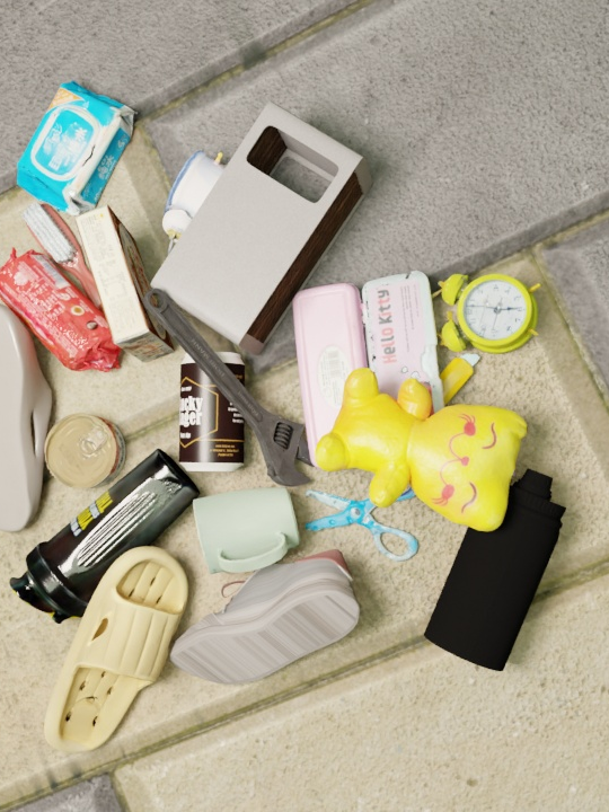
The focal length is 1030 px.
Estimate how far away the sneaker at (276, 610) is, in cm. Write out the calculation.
Edge pixels: (173, 664), (351, 575)
Real size across the view ≈ 21.4 cm
Apparent size = √((351 - 173)² + (664 - 575)²) = 199 px
Distance = focal length · real size / apparent size = 1030 · 21.4 / 199 = 110.8 cm
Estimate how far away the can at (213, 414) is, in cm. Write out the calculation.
Edge pixels: (221, 352), (220, 471)
Real size across the view ≈ 13.2 cm
Apparent size = √((221 - 220)² + (471 - 352)²) = 119 px
Distance = focal length · real size / apparent size = 1030 · 13.2 / 119 = 114.3 cm
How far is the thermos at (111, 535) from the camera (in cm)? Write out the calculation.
Edge pixels: (176, 461), (32, 606)
Real size across the view ≈ 22.7 cm
Apparent size = √((176 - 32)² + (606 - 461)²) = 204 px
Distance = focal length · real size / apparent size = 1030 · 22.7 / 204 = 114.6 cm
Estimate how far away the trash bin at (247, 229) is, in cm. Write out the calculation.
Edge pixels: (326, 133), (202, 322)
Real size across the view ≈ 24.3 cm
Apparent size = √((326 - 202)² + (322 - 133)²) = 226 px
Distance = focal length · real size / apparent size = 1030 · 24.3 / 226 = 110.7 cm
